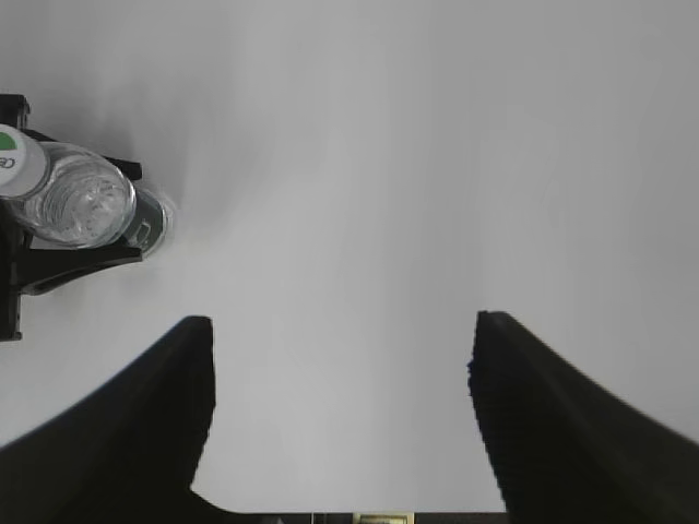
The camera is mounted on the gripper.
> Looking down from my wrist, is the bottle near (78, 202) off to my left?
Yes
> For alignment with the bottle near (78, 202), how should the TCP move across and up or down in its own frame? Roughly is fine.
Left 15cm and down 3cm
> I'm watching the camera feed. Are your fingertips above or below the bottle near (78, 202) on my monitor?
Below
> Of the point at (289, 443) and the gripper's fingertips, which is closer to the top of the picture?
The gripper's fingertips
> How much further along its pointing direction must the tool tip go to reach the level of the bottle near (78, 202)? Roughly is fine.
19cm
